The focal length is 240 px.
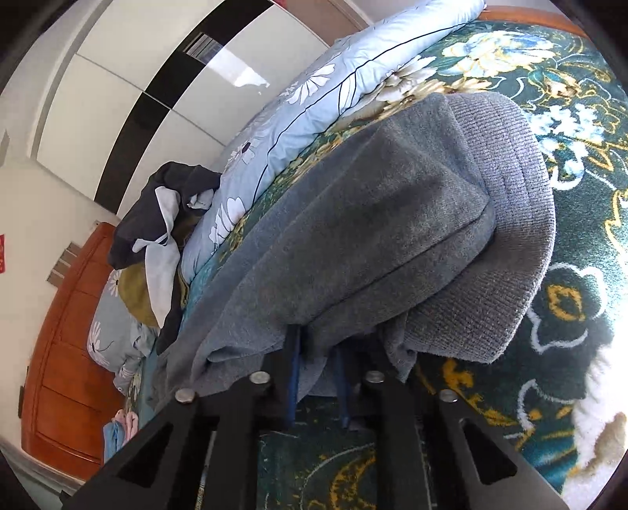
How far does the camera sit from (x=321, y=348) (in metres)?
0.11

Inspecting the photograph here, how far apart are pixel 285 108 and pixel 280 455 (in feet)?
1.68

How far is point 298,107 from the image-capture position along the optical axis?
350mm

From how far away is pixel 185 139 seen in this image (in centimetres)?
137.9

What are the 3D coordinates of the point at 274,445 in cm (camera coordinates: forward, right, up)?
(15.2, -3.1, -13.8)

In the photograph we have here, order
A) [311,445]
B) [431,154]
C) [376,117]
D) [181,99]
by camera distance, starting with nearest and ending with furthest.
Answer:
[431,154] → [311,445] → [376,117] → [181,99]

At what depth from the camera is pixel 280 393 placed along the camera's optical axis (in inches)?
2.75

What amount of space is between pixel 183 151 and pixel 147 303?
55.58 inches

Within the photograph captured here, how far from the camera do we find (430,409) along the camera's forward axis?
6.2 cm

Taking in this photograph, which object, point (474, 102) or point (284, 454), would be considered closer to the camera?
point (474, 102)

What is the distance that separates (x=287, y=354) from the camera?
0.09 m

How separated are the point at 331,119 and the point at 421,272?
35.5 cm

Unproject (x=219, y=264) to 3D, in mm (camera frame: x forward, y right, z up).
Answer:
(435, -178, 11)

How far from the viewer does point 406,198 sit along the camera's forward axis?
92 mm

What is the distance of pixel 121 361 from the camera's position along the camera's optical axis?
2.445 feet

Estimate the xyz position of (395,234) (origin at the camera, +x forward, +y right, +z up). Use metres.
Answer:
(0.091, 0.032, 0.014)

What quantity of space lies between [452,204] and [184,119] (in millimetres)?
1856

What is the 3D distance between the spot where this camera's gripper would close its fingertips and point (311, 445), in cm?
8.2

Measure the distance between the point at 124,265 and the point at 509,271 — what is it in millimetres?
767

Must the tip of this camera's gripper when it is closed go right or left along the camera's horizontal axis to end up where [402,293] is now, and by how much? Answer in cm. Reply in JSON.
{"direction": "right", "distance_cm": 3.4}

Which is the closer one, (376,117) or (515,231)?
(515,231)

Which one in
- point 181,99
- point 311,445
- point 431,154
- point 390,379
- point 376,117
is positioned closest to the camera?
point 390,379

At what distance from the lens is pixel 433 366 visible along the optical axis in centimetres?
10.8

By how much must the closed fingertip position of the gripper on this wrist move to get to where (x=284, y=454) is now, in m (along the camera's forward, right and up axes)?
(0.012, -0.023, -0.101)

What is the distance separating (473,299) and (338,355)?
58mm

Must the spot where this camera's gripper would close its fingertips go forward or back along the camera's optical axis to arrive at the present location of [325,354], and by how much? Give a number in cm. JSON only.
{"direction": "back", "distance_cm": 2.3}
